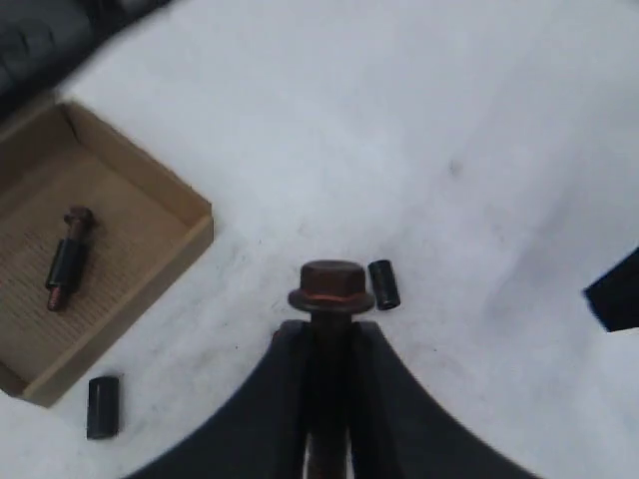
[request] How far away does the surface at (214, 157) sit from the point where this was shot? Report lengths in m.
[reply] Roughly 0.451 m.
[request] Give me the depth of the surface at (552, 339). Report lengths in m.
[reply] Roughly 0.391 m.
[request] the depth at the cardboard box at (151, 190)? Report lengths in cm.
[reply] Roughly 39.5 cm.
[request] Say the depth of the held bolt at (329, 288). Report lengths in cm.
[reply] Roughly 10.8 cm.
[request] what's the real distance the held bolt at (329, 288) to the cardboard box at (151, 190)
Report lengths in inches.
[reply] Roughly 12.6 in.
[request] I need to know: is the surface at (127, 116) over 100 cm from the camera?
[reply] No.
